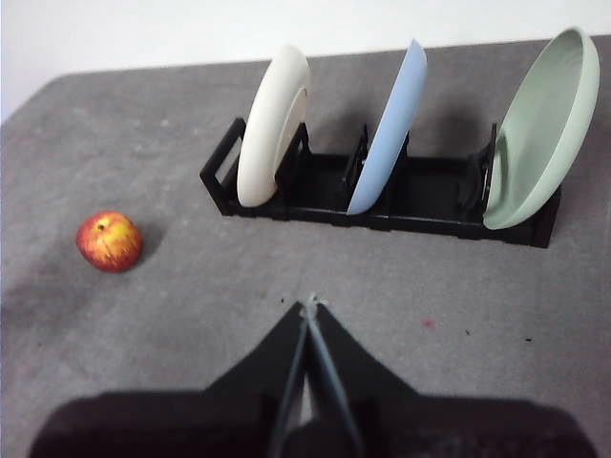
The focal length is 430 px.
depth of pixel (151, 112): 802 mm.
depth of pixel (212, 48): 859 mm.
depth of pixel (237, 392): 78 mm.
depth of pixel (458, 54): 706 mm.
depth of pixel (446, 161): 538 mm.
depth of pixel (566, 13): 649 mm.
